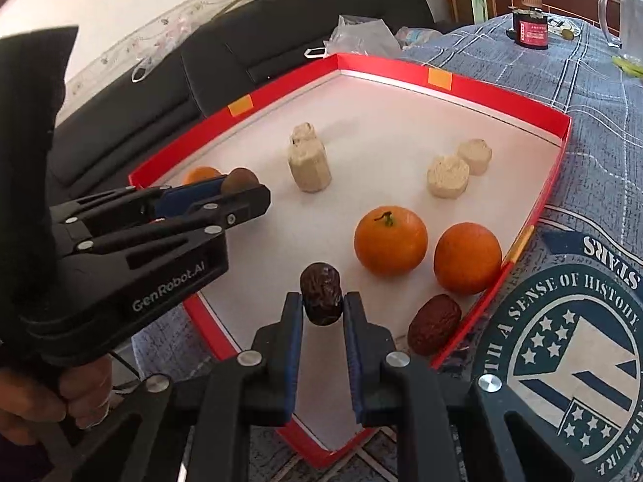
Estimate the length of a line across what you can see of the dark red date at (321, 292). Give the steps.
True span ≈ 2.7 cm
Opposite edges: (317, 262), (326, 325)
Span in pixels = √((326 - 317)² + (325 - 262)²) = 64 px
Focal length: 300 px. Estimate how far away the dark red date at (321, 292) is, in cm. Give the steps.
Depth = focal length × true span / span in pixels = 300 × 2.7 / 64 = 12.7 cm
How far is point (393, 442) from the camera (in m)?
0.098
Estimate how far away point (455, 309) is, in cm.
11.3
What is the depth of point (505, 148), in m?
0.181
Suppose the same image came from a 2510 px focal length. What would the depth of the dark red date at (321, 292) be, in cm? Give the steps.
Depth = focal length × true span / span in pixels = 2510 × 2.7 / 64 = 105.9 cm
